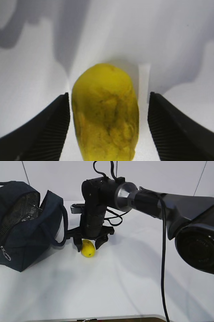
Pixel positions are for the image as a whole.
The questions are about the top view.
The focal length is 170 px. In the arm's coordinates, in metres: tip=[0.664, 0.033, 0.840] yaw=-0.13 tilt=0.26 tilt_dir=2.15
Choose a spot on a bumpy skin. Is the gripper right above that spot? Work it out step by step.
Bumpy skin: at (105, 113)
Where the gripper would land: (108, 105)
Gap right in the picture ≈ 0.001 m
Gap up in the picture ≈ 0.001 m
Picture right, in the arm's axes = (cos(yaw), sin(yaw)) = (cos(-0.13), sin(-0.13)) = (0.992, -0.130)
Picture up, in the arm's axes = (-sin(yaw), cos(yaw)) = (0.130, 0.992)
Move = gap right × picture right + gap up × picture up = 0.001 × (0.992, -0.130) + 0.001 × (0.130, 0.992) = (0.001, 0.001) m
Target = tip + move = (0.664, 0.033) + (0.001, 0.001) = (0.665, 0.034) m
Distance to move = √(0.001² + 0.001²) = 0.001 m
Lined up (within 0.02 m)? 0.001 < 0.02, so yes
